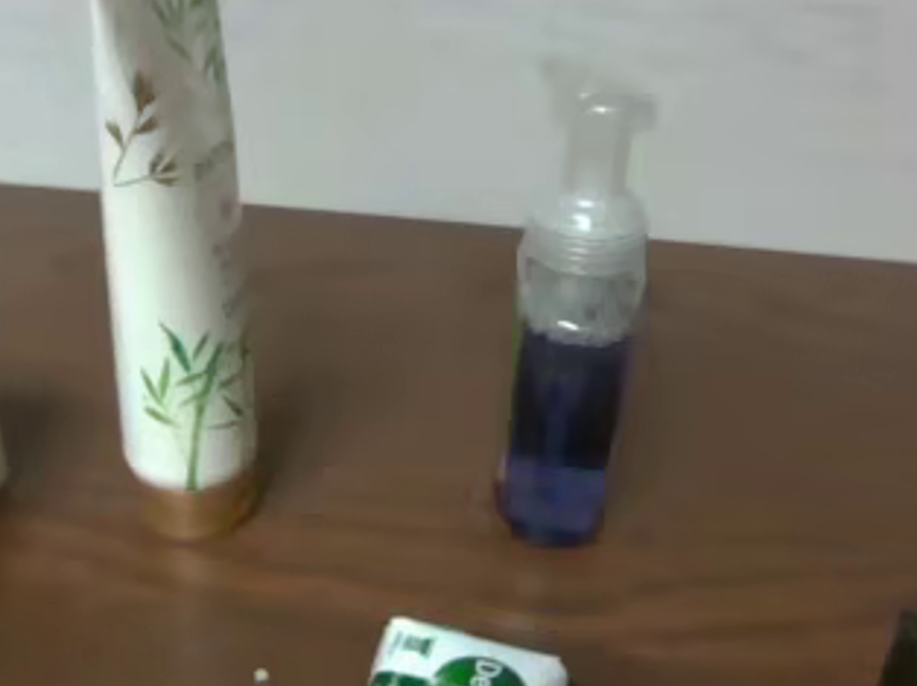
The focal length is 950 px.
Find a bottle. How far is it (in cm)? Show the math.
Location: (582, 240)
Opposite edges: (521, 313), (632, 323)
Apparent size = √((632 - 521)² + (323 - 313)²) = 111 px
Real size ≈ 3.7 cm
Depth = focal length × real size / apparent size = 950 × 3.7 / 111 = 31.7 cm
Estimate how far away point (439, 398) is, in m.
0.442
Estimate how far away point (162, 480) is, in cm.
33.5
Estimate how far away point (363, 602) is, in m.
0.328
